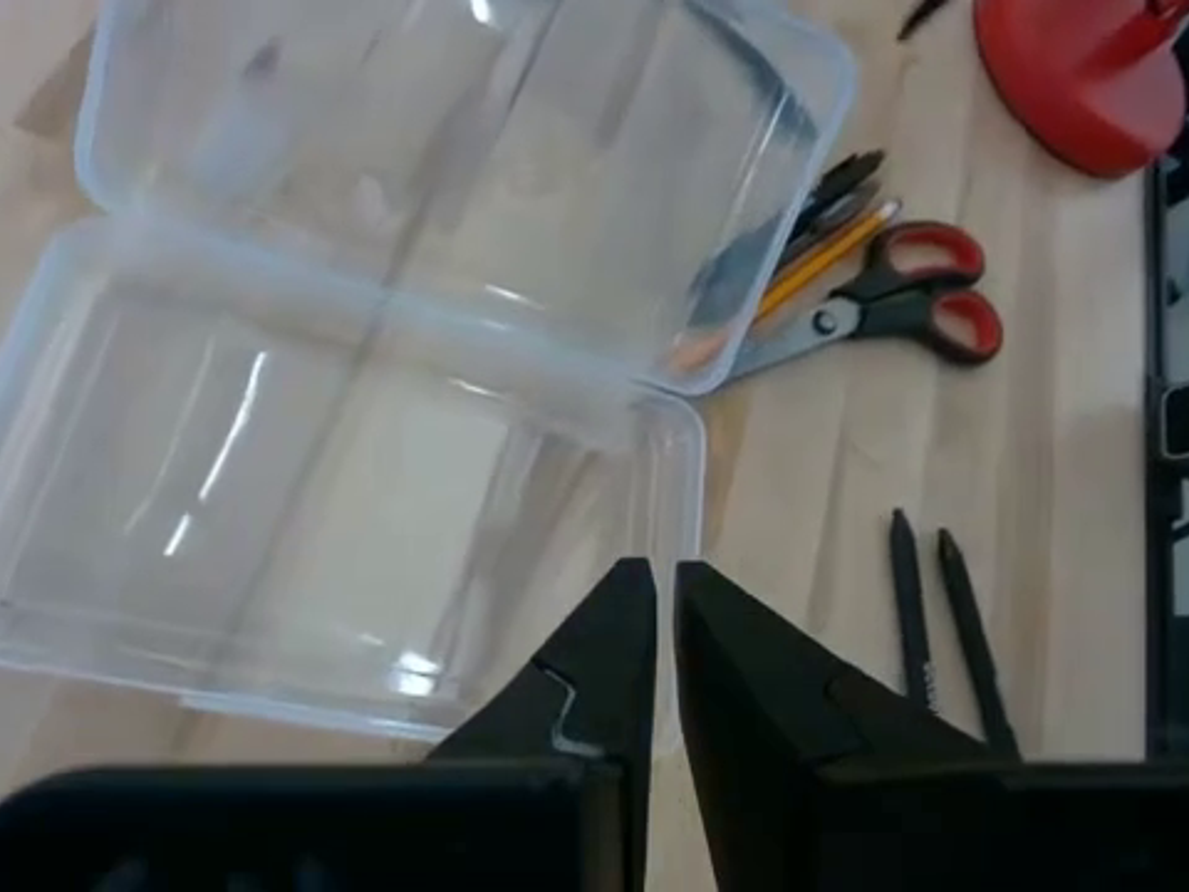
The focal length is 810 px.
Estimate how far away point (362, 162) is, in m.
0.284
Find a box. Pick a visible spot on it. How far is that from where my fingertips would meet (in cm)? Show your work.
Where the fingertips would meet: pixel (665, 593), depth ~ 11.0 cm
Box: pixel (387, 397), depth ~ 26.3 cm
Ahead = object depth - fingertip depth = 26.3 - 11.0 = 15.3 cm
Right of the fingertips ~ -7.7 cm
Down from the fingertips ~ -3.7 cm
Distance = sqrt(ahead**2 + right**2 + down**2) = sqrt(15.3**2 + (-7.7)**2 + (-3.7)**2) = 17.5 cm
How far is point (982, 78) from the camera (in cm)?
45.5
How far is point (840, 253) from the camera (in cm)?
36.5
